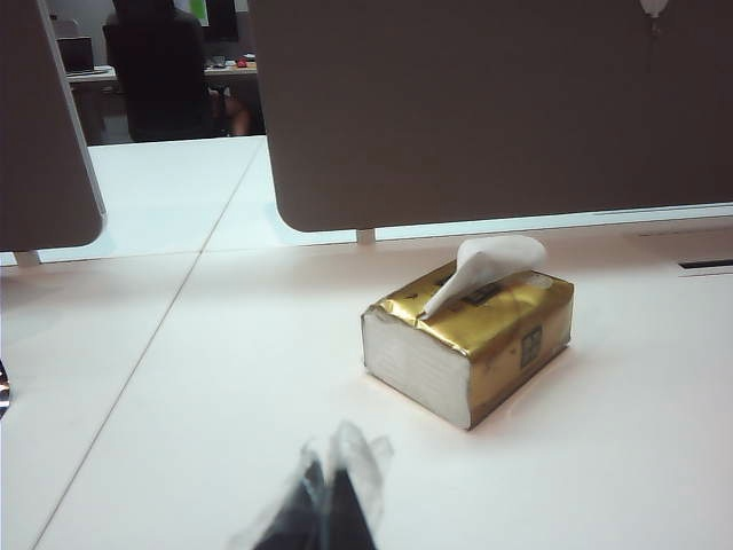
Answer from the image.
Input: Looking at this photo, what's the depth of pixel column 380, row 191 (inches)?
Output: 23.5 in, roughly.
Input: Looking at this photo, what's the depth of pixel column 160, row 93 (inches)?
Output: 91.3 in, roughly.
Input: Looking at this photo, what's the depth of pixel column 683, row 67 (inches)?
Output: 22.2 in, roughly.
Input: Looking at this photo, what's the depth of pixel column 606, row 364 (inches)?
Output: 15.6 in, roughly.
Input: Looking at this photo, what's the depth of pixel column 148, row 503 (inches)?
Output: 11.8 in, roughly.
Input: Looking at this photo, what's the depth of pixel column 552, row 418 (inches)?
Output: 13.6 in, roughly.
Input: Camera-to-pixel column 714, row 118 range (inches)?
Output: It's roughly 23.4 in from the lens.
